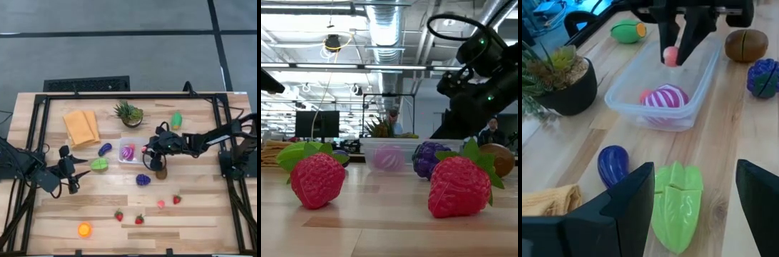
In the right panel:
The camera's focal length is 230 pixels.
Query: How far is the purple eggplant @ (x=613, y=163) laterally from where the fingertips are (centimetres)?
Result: Maybe 7.3 cm to the left.
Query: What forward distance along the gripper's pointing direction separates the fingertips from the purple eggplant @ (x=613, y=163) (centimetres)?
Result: Something like 12.3 cm.
